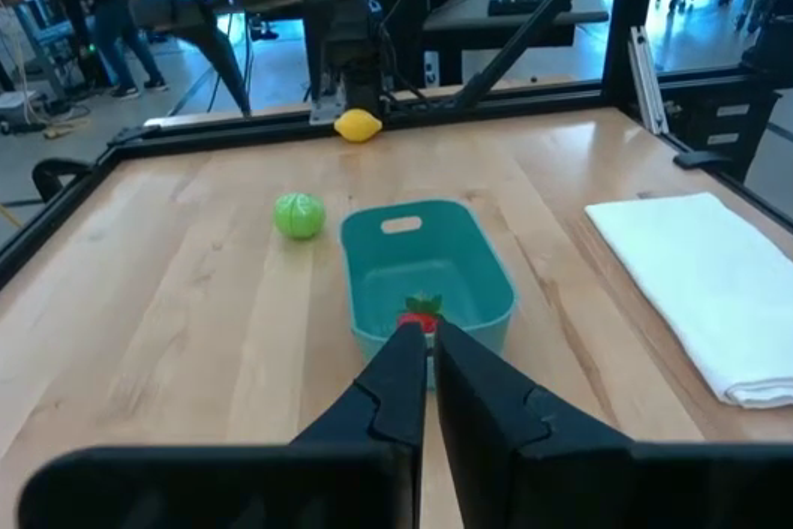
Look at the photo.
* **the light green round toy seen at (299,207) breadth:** 5 cm.
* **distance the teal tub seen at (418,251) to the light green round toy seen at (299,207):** 12 cm.
